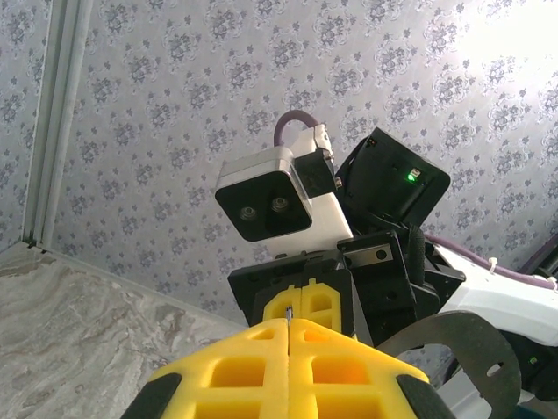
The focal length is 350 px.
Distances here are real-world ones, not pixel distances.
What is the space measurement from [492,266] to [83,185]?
0.751 m

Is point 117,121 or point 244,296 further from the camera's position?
point 117,121

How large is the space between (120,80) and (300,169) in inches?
23.56

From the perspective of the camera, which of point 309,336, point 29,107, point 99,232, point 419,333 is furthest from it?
point 99,232

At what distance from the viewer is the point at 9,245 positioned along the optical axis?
718 millimetres

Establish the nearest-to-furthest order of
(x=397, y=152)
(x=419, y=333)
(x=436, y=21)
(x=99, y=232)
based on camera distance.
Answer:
(x=419, y=333) < (x=397, y=152) < (x=436, y=21) < (x=99, y=232)

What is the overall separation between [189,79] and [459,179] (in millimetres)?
548

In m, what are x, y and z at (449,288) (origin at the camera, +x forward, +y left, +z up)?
(0.292, -0.146, -0.068)

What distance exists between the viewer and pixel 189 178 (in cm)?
71.1

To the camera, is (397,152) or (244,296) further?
(397,152)

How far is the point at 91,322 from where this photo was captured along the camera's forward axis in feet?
2.075

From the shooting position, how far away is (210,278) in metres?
0.805

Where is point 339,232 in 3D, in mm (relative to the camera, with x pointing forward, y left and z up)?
(205, -36, -14)

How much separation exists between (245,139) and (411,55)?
33.0 centimetres

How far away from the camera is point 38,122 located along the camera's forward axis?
2.125ft

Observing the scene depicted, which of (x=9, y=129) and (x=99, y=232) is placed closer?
(x=9, y=129)

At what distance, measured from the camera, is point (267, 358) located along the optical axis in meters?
0.070

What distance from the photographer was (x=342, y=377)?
2.85 inches

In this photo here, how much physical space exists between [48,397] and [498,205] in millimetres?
847

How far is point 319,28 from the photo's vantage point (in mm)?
582

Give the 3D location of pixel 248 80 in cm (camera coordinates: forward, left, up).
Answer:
(62.5, 5.5, 23.4)

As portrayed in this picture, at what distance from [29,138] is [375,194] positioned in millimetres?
685

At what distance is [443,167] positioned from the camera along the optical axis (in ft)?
2.160
